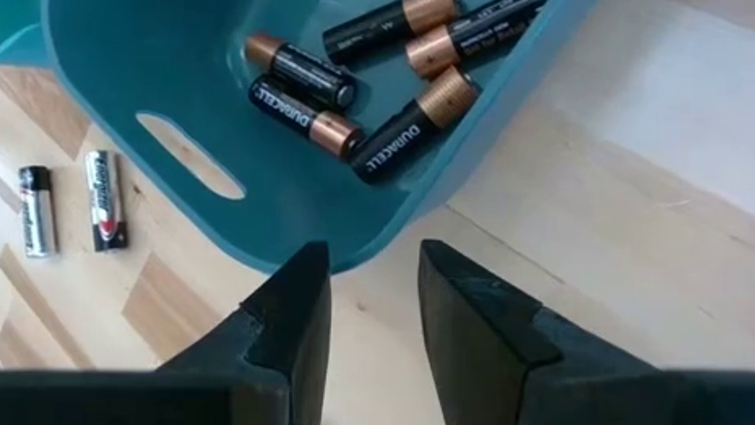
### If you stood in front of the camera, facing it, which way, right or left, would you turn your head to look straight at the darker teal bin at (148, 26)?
right

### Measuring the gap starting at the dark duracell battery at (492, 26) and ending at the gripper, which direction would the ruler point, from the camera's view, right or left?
left

